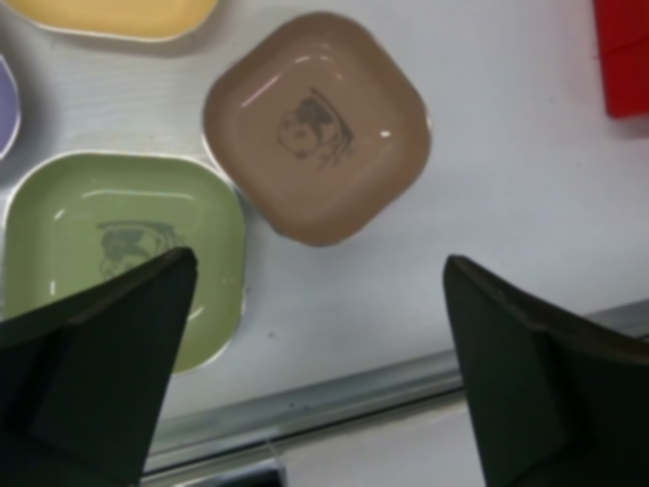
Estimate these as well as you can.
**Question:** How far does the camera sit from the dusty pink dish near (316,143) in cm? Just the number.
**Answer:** 34.8

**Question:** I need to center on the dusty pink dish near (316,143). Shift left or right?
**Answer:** left

